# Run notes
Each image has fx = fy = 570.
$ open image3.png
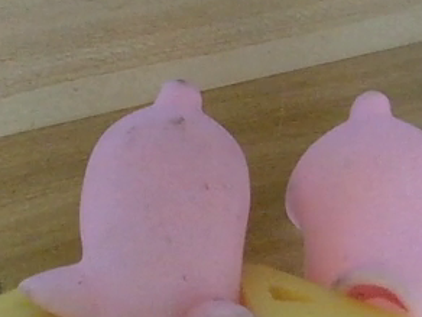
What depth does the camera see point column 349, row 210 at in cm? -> 8.9
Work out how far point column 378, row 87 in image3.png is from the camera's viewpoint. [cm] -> 13.3
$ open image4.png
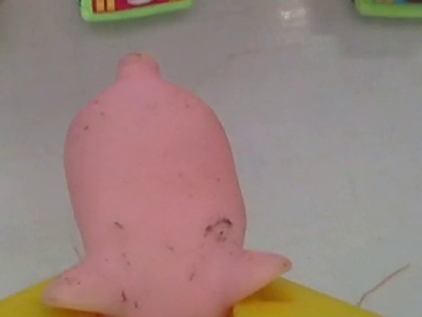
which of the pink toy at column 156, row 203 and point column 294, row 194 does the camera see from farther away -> point column 294, row 194
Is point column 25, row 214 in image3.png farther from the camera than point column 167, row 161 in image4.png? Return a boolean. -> True
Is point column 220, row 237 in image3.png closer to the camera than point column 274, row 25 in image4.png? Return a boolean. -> True
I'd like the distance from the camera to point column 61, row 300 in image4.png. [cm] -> 7.6
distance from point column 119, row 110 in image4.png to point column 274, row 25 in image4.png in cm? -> 8.3
